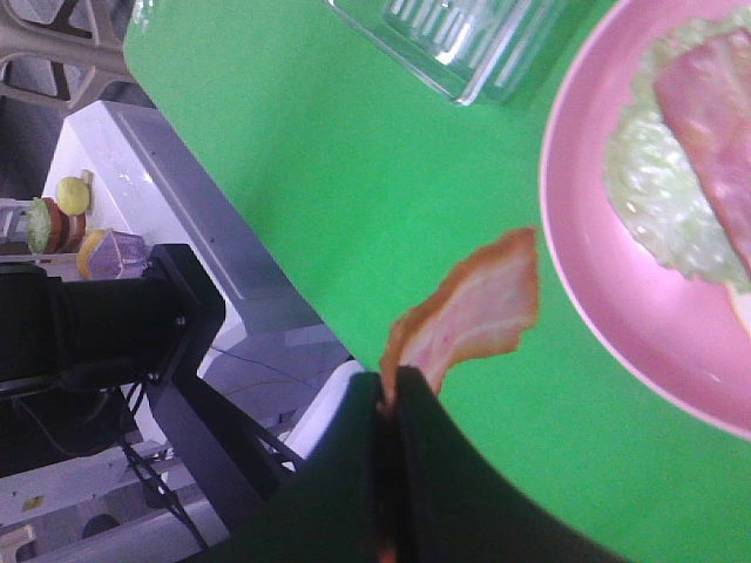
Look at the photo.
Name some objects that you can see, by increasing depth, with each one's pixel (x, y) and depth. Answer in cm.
- pink plate: [683, 339], 28.0 cm
- clear plastic container: [461, 49], 36.5 cm
- clear plastic container: [119, 255], 102.6 cm

